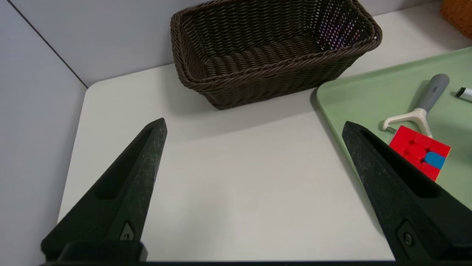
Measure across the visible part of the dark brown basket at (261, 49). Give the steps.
Actual size ~ 29.7 cm
Edges: (175, 64), (373, 20)
Size in pixels = sqrt((373 - 175)**2 + (64 - 20)**2) = 203 px
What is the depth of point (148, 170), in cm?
9.7
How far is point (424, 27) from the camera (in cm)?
47.7
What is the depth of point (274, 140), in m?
0.373
